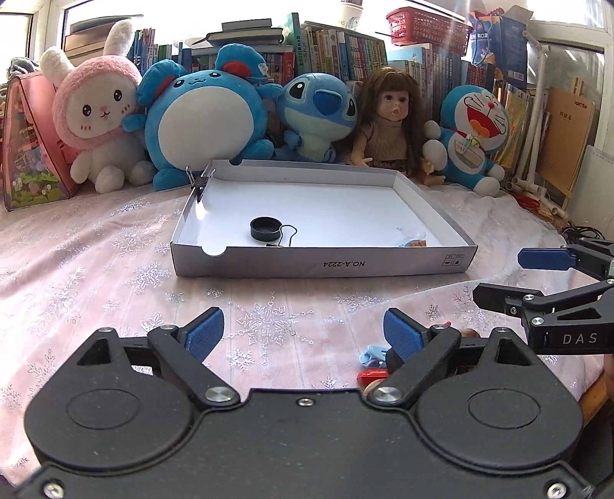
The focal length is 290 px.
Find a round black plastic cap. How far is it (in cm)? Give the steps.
Pixel: (265, 229)
Edges: (250, 228), (280, 230)
Size in the image = sqrt((280 - 250)**2 + (230 - 228)**2) = 30 px
Real size ~ 3.2 cm
Distance from the camera = focal length * real size / size in the image = 290 * 3.2 / 30 = 30.9 cm
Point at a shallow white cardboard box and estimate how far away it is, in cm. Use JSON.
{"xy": [352, 217], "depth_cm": 35.6}
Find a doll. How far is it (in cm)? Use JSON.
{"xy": [388, 136], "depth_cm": 49.3}
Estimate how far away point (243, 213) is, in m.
0.332
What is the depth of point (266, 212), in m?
0.342
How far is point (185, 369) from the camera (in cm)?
6.7
